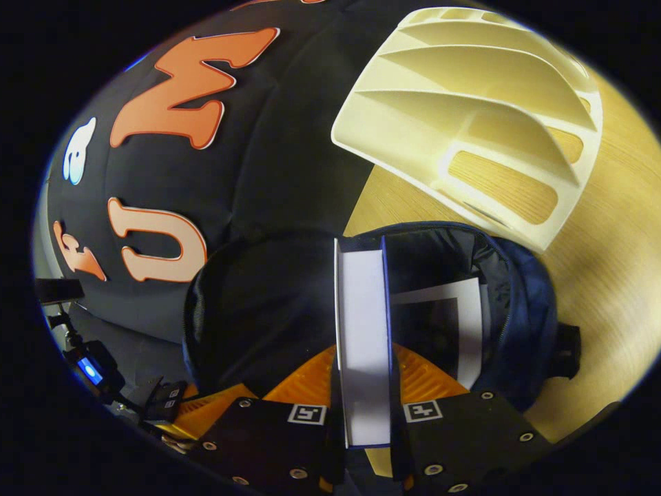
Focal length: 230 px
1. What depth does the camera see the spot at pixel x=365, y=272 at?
Looks like 13.7 centimeters.
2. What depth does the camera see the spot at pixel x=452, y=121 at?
Looks like 22.8 centimeters.
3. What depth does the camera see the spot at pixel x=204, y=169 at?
Looks like 38.2 centimeters.
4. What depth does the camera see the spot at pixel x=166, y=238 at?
Looks like 44.2 centimeters.
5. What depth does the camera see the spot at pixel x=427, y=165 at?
Looks like 27.7 centimeters.
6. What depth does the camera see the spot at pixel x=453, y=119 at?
Looks like 22.4 centimeters.
